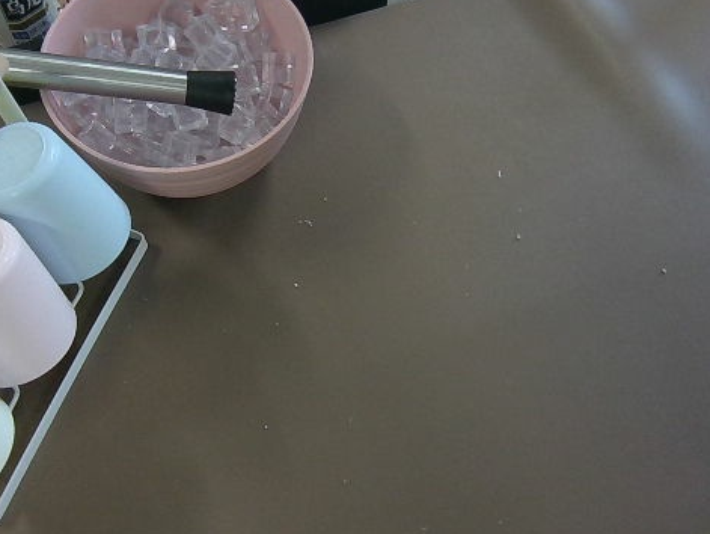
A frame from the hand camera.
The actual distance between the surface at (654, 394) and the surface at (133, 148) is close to 0.42 meters.
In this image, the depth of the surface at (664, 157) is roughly 0.61 meters.
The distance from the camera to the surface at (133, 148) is 0.52 meters.
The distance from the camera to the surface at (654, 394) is 0.52 meters.
